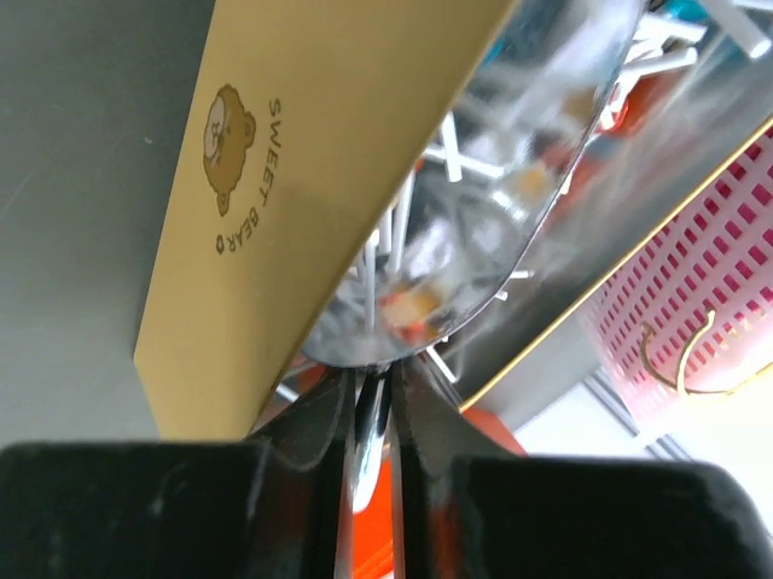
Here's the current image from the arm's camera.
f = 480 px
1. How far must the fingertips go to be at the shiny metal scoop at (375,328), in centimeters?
3.9
